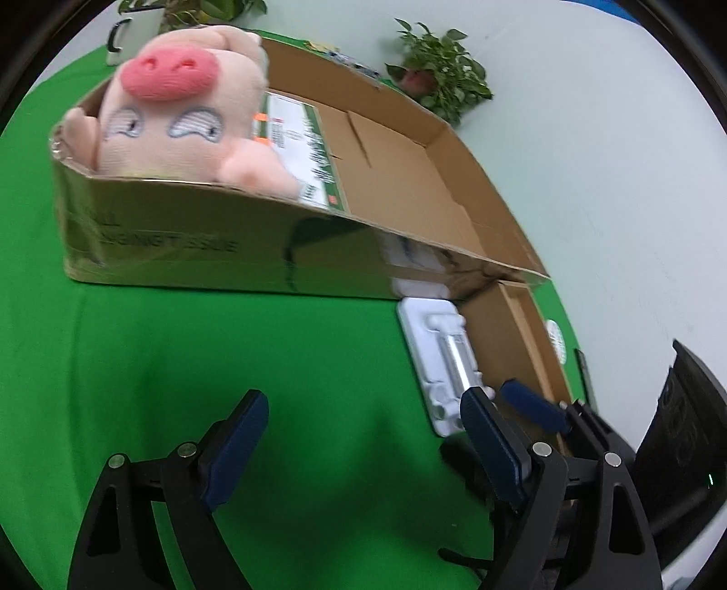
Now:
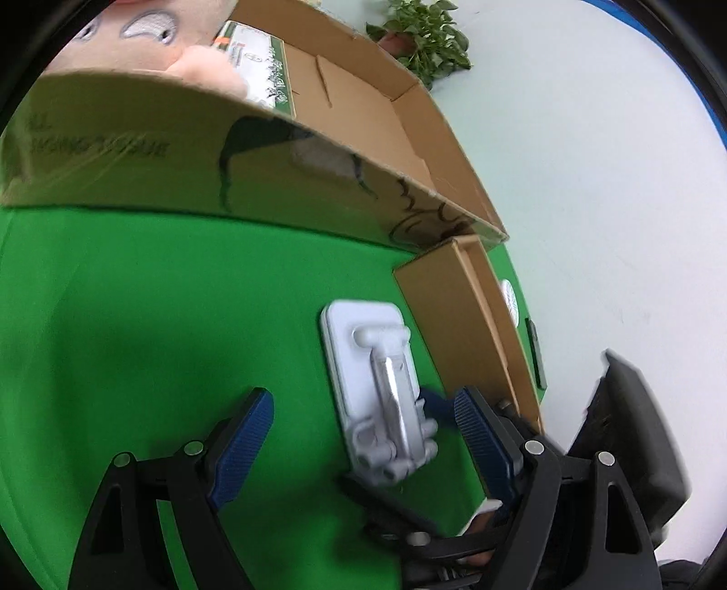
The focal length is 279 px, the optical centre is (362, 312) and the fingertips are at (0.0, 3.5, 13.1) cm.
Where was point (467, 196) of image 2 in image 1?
[507, 240]
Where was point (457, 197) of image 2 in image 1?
[498, 243]
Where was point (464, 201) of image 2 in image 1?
[505, 247]
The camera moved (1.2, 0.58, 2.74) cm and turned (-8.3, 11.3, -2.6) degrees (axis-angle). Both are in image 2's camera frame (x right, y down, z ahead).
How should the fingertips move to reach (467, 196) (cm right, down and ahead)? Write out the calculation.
In image 1: (507, 240)
Lens distortion: too large to triangulate
Estimated depth ≈ 28.7 cm
Right of the camera ≈ 12.1 cm
Down from the camera ≈ -13.5 cm
Offset = (right, down, depth) − fingertips = (12.1, -13.5, 28.7) − (0.0, 3.5, 13.1) = (12.1, -17.0, 15.6) cm
Between the fingers? no
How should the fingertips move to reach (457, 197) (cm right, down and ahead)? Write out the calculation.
In image 1: (498, 243)
Lens distortion: too large to triangulate
Estimated depth ≈ 29.5 cm
Right of the camera ≈ 11.1 cm
Down from the camera ≈ -13.6 cm
Offset = (right, down, depth) − fingertips = (11.1, -13.6, 29.5) − (0.0, 3.5, 13.1) = (11.1, -17.1, 16.4) cm
Between the fingers? no
